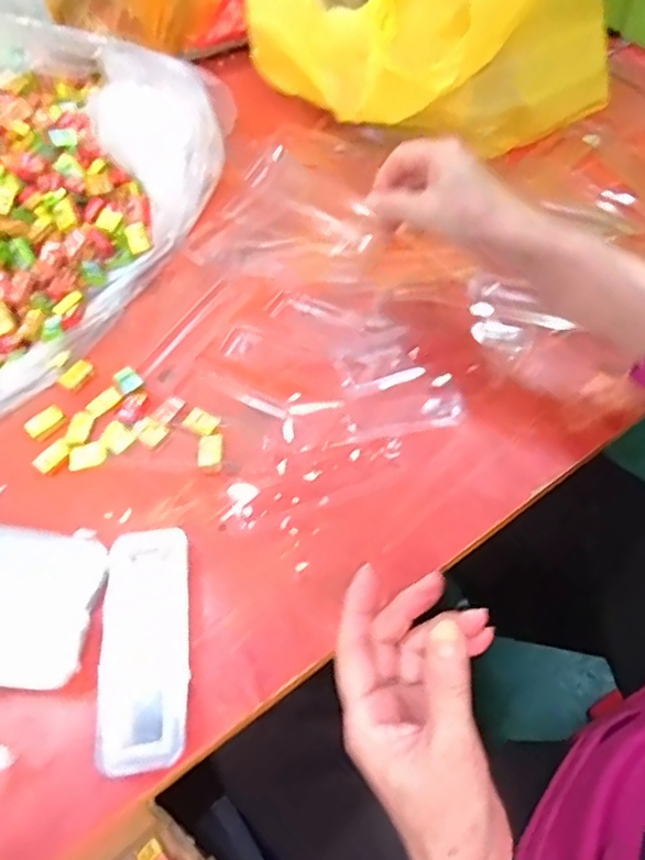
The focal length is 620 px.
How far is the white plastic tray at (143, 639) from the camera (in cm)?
38.6
